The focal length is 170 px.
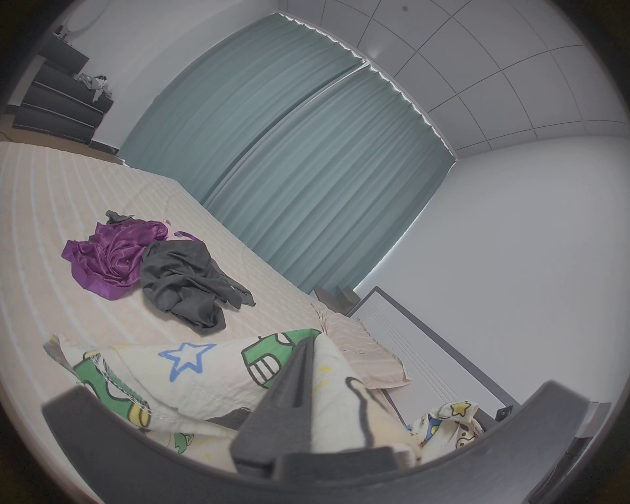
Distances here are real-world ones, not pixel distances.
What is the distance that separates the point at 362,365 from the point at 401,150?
2048 millimetres

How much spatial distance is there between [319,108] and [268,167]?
82.2 cm

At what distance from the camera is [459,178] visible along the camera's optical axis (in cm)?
147.5

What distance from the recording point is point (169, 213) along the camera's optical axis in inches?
27.34

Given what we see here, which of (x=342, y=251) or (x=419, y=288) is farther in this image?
(x=342, y=251)

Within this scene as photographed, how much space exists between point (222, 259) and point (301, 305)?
590mm

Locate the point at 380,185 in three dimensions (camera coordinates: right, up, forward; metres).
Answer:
(0.702, 0.703, 1.644)

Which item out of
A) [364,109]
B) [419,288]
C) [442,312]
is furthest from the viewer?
[364,109]

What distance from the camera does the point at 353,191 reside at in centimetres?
162.1

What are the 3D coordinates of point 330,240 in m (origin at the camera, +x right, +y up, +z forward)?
(0.165, 0.117, 1.689)

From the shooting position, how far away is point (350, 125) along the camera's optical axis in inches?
58.36

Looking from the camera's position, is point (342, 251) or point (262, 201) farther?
point (342, 251)

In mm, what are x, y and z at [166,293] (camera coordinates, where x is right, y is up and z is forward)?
(-353, -99, 320)

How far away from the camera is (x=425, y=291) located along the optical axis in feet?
3.449

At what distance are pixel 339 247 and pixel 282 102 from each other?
63.57 inches

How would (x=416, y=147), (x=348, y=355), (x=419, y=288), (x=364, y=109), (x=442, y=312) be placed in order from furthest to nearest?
(x=416, y=147) → (x=364, y=109) → (x=419, y=288) → (x=442, y=312) → (x=348, y=355)

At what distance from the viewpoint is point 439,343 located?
0.711 m

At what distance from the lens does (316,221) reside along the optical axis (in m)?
1.632

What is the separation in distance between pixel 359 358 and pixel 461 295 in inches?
28.04

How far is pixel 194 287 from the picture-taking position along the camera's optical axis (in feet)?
1.346

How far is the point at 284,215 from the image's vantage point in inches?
62.10

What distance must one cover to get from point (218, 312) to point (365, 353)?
2.499ft
